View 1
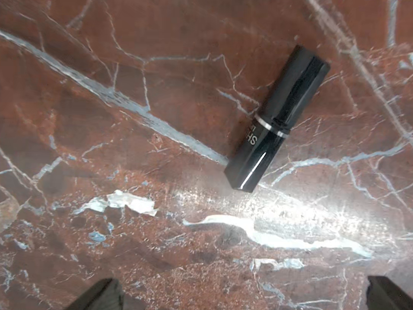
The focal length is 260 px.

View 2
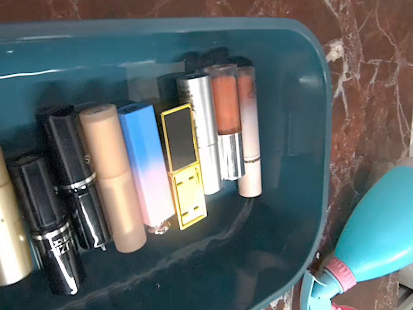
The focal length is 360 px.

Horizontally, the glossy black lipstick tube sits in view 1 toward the right.
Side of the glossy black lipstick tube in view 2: left.
